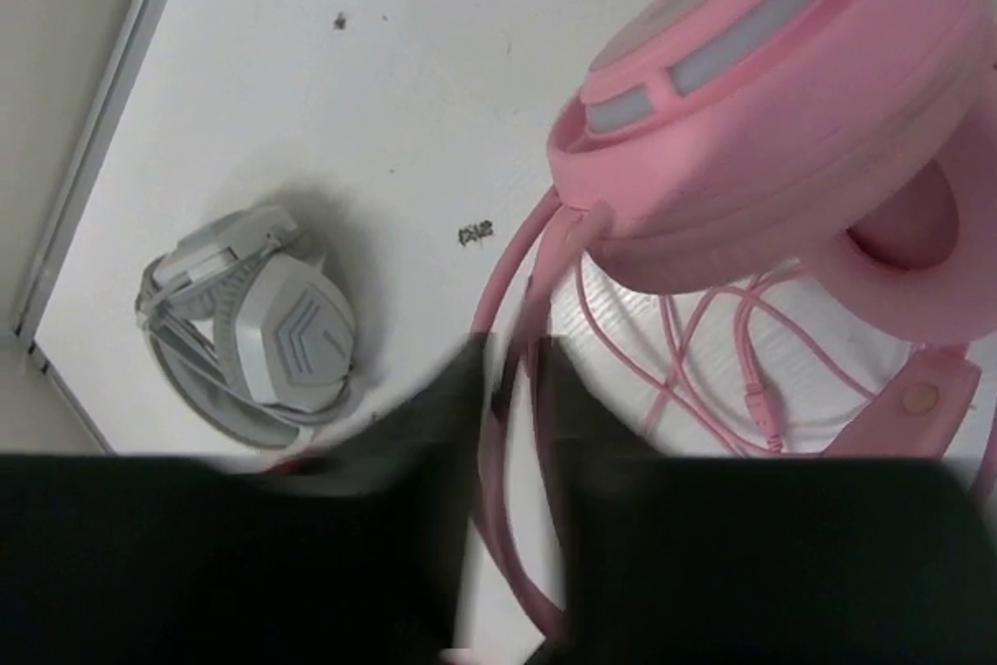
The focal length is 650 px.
Question: Reading the image from right to left, which do you come to first, the big soft pale-pink headphones near 820,101 or the round padded earcup near 996,162?
Answer: the round padded earcup

Question: Measuring sideways from the big soft pale-pink headphones near 820,101, which edge of the frame, right or left, could a ruler reach only in the longest distance?
Answer: left

Question: Someone sees this photo reflected in a mirror. Which half, left or right, should they look at to find the round padded earcup near 996,162?
Answer: left

